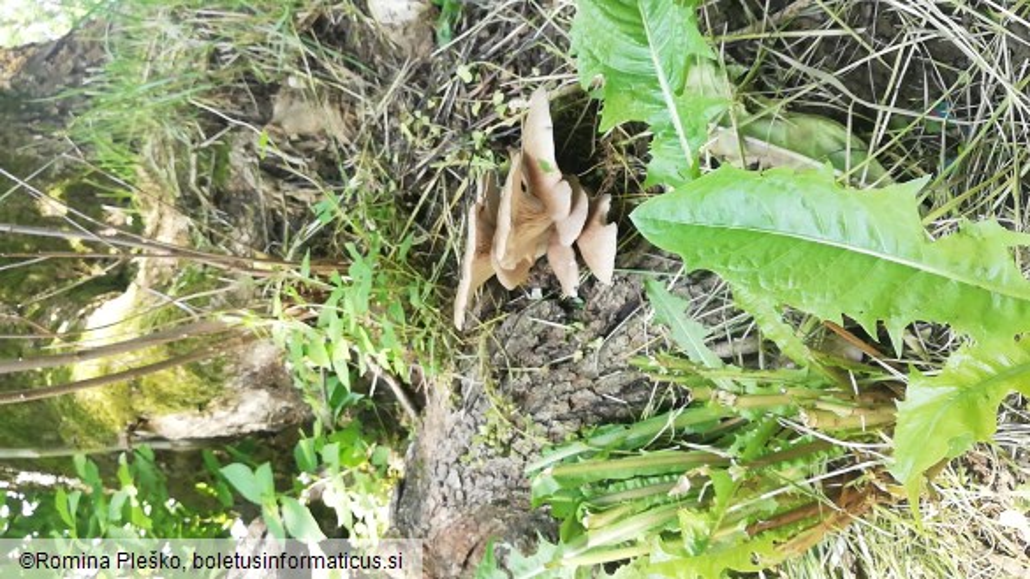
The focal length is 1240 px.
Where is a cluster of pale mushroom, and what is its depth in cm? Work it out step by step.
Pixel: (534, 220)
Endpoints: (460, 328), (546, 94)
Apparent size = sqrt((546 - 460)**2 + (328 - 94)**2) = 249 px
Actual size ~ 12.8 cm
Distance from the camera = focal length * actual size / apparent size = 1240 * 12.8 / 249 = 63.7 cm
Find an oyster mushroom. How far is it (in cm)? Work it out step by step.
Pixel: (478, 249)
Endpoints: (460, 328), (492, 176)
Apparent size = sqrt((492 - 460)**2 + (328 - 176)**2) = 155 px
Actual size ~ 8.1 cm
Distance from the camera = focal length * actual size / apparent size = 1240 * 8.1 / 155 = 64.8 cm
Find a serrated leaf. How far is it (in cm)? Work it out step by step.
Pixel: (680, 324)
Endpoints: (647, 280), (713, 366)
Apparent size = sqrt((713 - 647)**2 + (366 - 280)**2) = 108 px
Actual size ~ 5.5 cm
Distance from the camera = focal length * actual size / apparent size = 1240 * 5.5 / 108 = 63.1 cm
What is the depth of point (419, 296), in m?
0.725
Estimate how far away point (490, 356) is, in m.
0.717
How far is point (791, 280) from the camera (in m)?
0.502
